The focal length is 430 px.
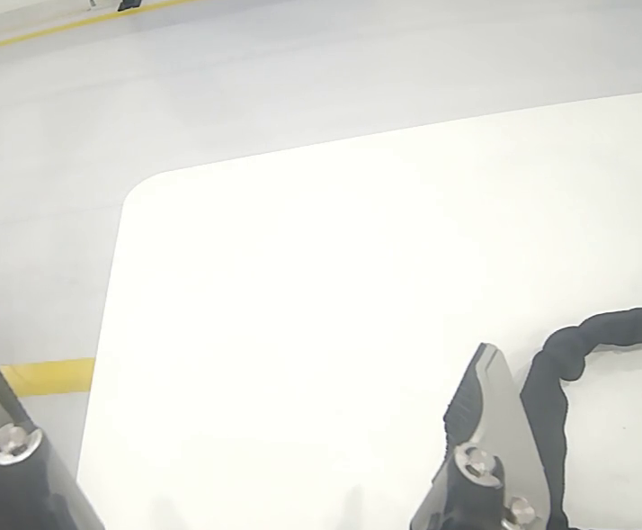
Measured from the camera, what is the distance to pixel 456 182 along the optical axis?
1.554ft

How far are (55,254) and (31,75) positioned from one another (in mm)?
1547

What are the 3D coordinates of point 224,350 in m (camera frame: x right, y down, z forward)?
(-0.081, 0.071, 0.354)

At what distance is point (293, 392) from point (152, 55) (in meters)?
2.470

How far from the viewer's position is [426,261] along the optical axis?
40.7cm

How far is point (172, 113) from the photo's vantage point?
1905mm

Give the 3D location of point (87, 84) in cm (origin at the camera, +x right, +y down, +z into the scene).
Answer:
(-118.5, -93.3, 217.0)

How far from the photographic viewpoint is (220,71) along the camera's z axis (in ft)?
6.923

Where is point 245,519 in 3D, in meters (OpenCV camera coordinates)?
(-0.048, 0.169, 0.262)

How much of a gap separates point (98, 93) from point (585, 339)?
2.368 m

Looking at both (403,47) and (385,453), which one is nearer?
(385,453)

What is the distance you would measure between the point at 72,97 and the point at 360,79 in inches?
54.87

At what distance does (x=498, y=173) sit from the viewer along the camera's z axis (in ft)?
1.569

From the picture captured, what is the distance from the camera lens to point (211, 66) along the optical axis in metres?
2.153

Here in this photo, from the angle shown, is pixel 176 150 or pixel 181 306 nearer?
pixel 181 306

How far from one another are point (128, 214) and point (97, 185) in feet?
4.388

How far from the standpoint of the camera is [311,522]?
26.1cm

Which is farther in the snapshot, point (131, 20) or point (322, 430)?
point (131, 20)

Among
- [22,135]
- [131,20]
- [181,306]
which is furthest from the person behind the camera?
[131,20]

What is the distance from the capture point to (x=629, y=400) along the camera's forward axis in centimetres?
31.0

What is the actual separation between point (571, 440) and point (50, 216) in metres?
1.736

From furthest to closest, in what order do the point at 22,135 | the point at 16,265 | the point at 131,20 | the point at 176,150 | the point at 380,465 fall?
the point at 131,20 → the point at 22,135 → the point at 176,150 → the point at 16,265 → the point at 380,465

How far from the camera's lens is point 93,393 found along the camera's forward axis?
333mm
